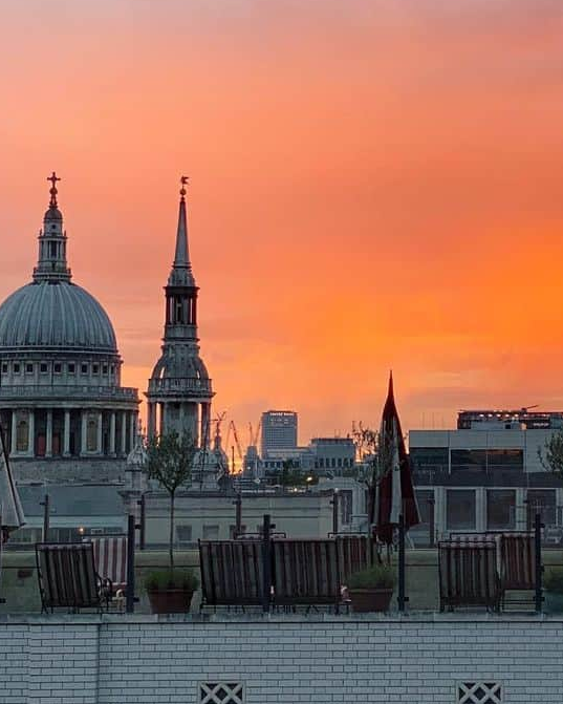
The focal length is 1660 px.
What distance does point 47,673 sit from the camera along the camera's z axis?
62.5 ft

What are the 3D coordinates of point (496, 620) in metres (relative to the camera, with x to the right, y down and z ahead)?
(2.45, 3.06, 18.92)

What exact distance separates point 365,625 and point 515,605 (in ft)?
7.79

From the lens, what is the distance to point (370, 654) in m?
19.0

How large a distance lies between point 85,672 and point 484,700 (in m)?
4.53

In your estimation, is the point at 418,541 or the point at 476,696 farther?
the point at 418,541

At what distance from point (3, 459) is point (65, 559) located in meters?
2.92

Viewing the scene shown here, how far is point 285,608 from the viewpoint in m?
20.0

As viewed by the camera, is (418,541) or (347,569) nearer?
(347,569)

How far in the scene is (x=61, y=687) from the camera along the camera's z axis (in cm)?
1904

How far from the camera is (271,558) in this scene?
19646 millimetres

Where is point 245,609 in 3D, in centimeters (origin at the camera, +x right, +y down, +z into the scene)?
(-41, 300, 1953)

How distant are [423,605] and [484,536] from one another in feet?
25.8

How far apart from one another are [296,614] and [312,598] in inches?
28.0

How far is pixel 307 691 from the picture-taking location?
19.0 m

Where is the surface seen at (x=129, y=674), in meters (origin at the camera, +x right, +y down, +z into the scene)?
(-1.72, 3.66, 19.11)

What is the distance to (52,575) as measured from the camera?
2005 cm

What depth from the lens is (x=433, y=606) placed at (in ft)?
67.1

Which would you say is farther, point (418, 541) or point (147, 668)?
point (418, 541)

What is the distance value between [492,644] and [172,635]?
3.65 metres

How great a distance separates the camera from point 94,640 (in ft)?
62.5
